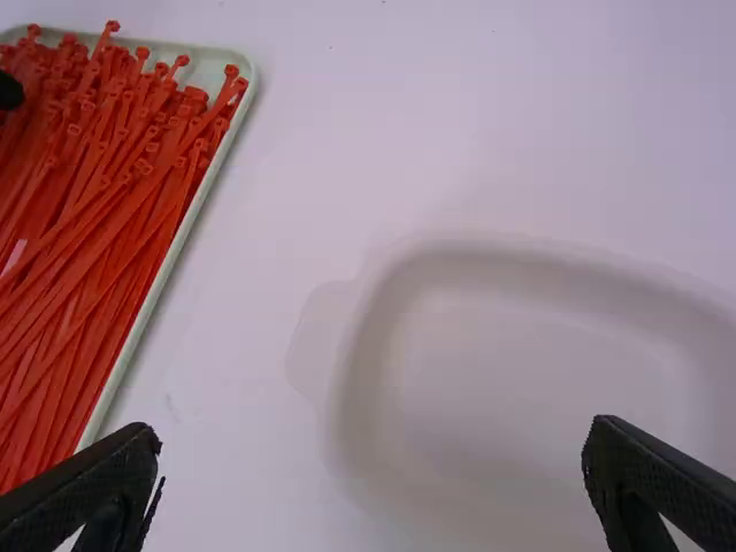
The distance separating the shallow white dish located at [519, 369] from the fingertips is 165 millimetres.
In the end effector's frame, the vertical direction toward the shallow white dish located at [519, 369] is down.
